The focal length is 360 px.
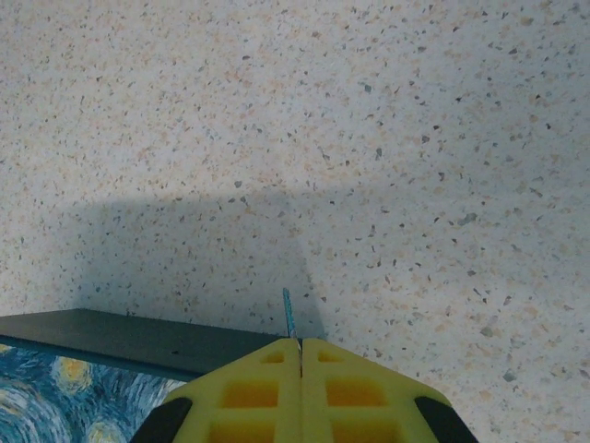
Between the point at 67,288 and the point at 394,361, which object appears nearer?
the point at 394,361

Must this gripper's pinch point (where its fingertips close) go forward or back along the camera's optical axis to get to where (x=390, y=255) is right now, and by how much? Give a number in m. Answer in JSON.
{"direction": "forward", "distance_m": 0.062}

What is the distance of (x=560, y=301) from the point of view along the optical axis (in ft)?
0.428

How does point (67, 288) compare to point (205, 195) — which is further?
point (67, 288)

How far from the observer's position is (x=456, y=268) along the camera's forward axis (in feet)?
0.474

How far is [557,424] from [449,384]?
0.118ft

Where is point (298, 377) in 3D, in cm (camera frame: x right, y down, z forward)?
(0.0, 3.0, 7.1)

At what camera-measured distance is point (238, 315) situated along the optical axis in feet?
0.582

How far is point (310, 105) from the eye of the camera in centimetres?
17.7

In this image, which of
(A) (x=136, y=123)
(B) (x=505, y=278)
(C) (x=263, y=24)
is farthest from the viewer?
(A) (x=136, y=123)

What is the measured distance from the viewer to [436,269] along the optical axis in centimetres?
14.7

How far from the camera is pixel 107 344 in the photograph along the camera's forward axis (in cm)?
13.4

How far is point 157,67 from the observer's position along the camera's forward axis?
0.712 ft

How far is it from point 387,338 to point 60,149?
23.8 cm

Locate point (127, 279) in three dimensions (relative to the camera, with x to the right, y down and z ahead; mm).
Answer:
(-97, 31, 206)

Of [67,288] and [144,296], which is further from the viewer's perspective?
[67,288]

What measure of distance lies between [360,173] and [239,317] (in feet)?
0.297

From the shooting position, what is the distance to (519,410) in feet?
0.430

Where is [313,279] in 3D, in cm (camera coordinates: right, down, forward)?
(0.8, 2.5, 16.5)

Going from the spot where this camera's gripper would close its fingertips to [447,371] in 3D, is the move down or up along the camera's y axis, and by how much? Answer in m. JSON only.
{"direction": "down", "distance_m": 0.023}

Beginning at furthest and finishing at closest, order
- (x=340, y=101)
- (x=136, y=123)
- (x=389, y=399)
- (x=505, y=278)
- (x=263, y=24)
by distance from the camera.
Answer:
(x=136, y=123)
(x=263, y=24)
(x=340, y=101)
(x=505, y=278)
(x=389, y=399)

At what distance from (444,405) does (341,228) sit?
0.351 ft

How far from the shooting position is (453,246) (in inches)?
5.74

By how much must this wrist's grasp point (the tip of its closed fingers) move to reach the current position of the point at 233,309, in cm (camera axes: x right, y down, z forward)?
(-3.2, 0.7, 8.6)

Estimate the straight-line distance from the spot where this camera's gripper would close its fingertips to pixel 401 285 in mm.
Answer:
73

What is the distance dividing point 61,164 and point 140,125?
0.070m

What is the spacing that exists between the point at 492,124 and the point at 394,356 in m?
0.103
